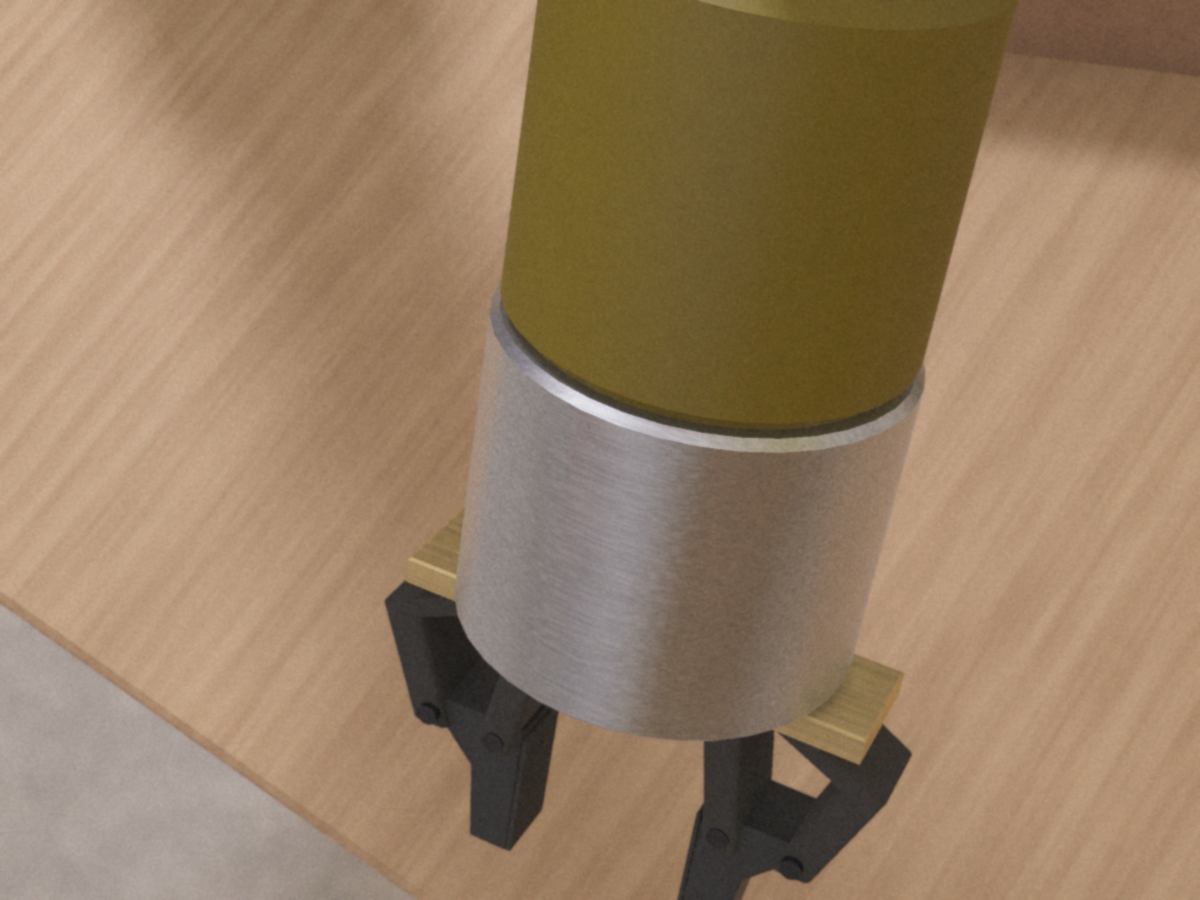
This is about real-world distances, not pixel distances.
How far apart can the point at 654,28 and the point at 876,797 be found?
0.495ft

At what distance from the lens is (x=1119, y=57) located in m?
0.594

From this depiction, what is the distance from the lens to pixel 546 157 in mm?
297

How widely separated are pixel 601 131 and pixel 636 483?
57 mm

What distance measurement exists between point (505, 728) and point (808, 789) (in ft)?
0.558

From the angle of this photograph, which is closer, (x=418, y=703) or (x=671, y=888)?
(x=418, y=703)

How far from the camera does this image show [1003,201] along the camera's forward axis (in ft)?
1.915

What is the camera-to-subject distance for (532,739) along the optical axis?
0.384m

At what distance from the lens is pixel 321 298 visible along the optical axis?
22.55 inches

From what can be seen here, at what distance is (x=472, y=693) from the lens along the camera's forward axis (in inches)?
15.29

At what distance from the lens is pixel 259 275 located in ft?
1.887

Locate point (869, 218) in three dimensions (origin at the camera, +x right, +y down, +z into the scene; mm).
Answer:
(40, -34, 285)

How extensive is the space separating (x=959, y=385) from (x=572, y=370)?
28.2 centimetres

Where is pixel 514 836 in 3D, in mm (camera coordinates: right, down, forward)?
(-18, 80, 396)

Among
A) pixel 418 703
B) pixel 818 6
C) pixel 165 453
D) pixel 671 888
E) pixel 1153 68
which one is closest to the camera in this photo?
pixel 818 6

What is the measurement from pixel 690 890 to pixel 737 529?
0.103 m

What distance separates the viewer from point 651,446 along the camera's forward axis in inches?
11.88

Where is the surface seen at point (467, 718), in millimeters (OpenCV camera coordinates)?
(-27, 54, 386)

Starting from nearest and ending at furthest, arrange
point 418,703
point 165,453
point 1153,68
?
point 418,703, point 165,453, point 1153,68

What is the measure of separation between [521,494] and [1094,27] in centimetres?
33.4

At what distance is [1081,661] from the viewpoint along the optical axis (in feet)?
1.763

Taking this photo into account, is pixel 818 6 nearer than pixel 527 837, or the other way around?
pixel 818 6
